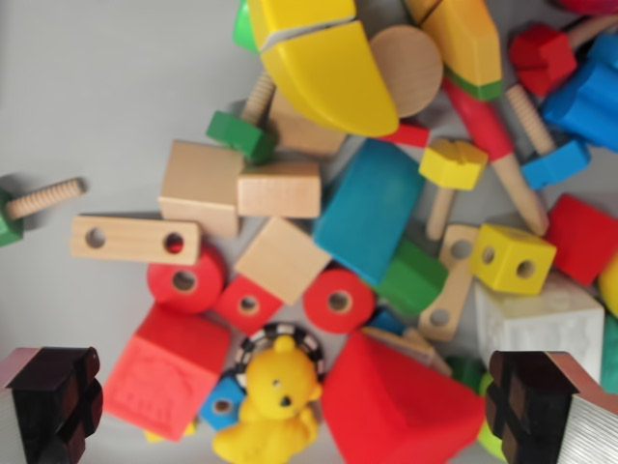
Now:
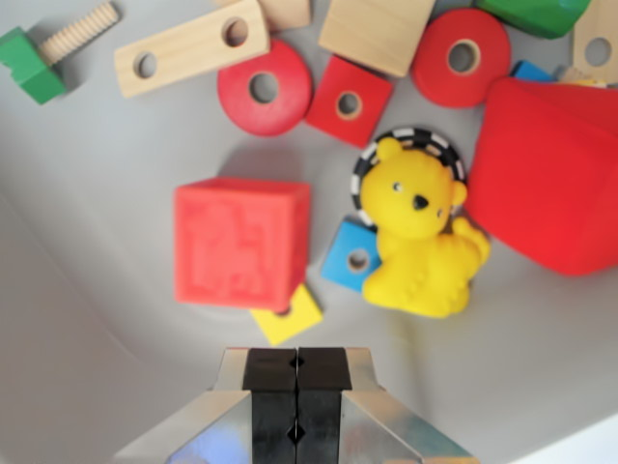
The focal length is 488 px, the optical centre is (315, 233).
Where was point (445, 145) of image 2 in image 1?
[314, 347]
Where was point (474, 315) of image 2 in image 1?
out of view
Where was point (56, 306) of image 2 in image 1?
out of view
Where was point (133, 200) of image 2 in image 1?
[57, 320]
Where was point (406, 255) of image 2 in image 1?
[259, 429]
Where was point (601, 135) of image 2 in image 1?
[396, 418]
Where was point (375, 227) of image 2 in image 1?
[245, 390]
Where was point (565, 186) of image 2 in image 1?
[370, 434]
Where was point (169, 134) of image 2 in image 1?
[101, 282]
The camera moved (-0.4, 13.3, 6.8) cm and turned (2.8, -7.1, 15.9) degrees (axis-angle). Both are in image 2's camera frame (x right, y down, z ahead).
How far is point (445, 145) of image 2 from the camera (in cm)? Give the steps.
Same point in image 1: (314, 347)
Lens distortion: small
Without the rotation = (314, 347) rotated by (-2.8, 7.1, -15.9) degrees = (410, 361)
Parallax in y = 361 - 145 = 216 px
Pixels from centre = 361 - 233 = 128 px
Depth = (focal length * move down - pixels from centre * move ahead) / parallax = (488 * 13.3 - 128 * 6.8) / 216 = (6490.4 - 870.4) / 216 = 5620 / 216 = 26.0 cm
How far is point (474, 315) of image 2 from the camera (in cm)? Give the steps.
Same point in image 1: out of view, so can't triangulate
Estimated depth ≈ 27.3 cm
